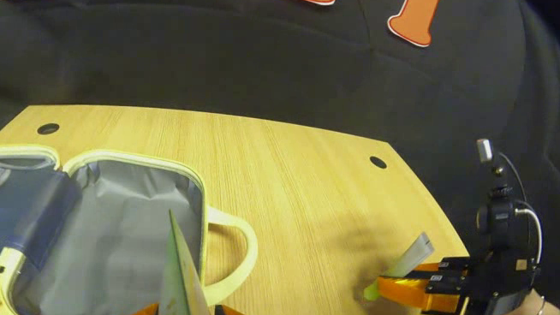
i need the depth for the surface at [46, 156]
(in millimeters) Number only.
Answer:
337
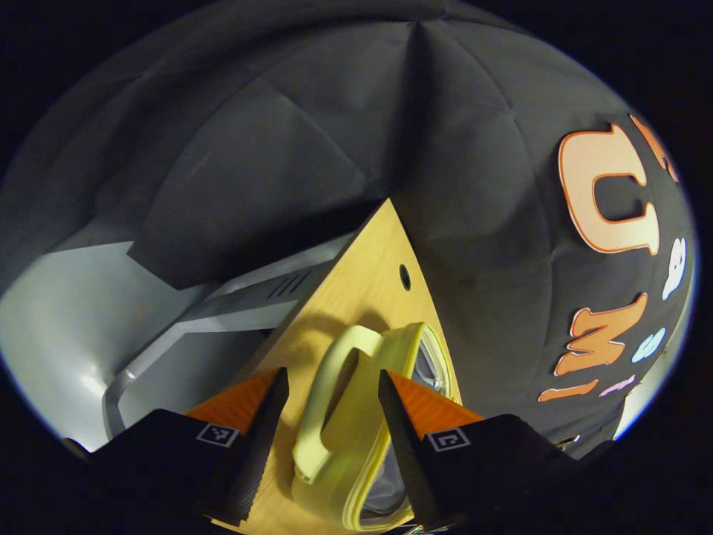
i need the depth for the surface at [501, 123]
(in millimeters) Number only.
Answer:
324
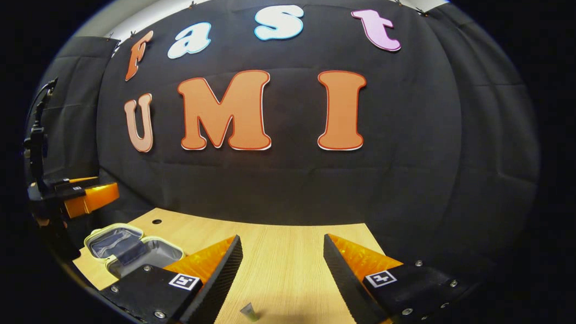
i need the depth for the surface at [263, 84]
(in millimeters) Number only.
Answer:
510
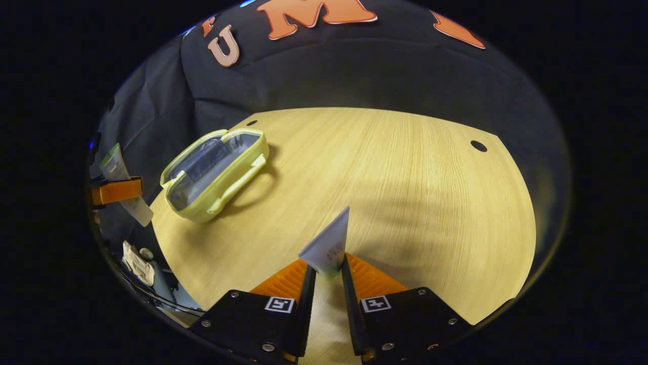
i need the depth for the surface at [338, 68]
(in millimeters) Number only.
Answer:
378
